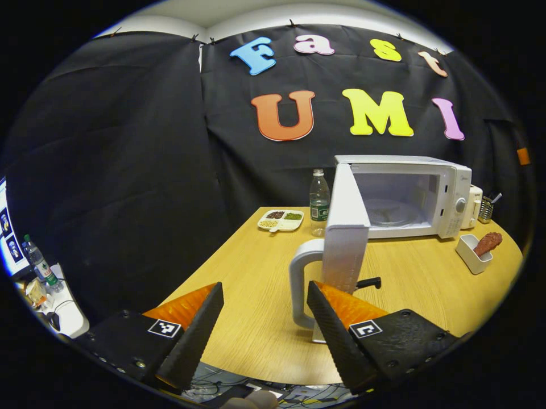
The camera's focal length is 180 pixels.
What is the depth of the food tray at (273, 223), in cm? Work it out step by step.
Actual size ≈ 15.1 cm
Opposite edges: (259, 220), (302, 220)
Size in the image = 302 - 259 = 43 px
Depth = focal length * actual size / size in the image = 180 * 15.1 / 43 = 63.2 cm
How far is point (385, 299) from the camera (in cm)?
24.2
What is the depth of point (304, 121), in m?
0.72
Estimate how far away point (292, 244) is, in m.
0.49
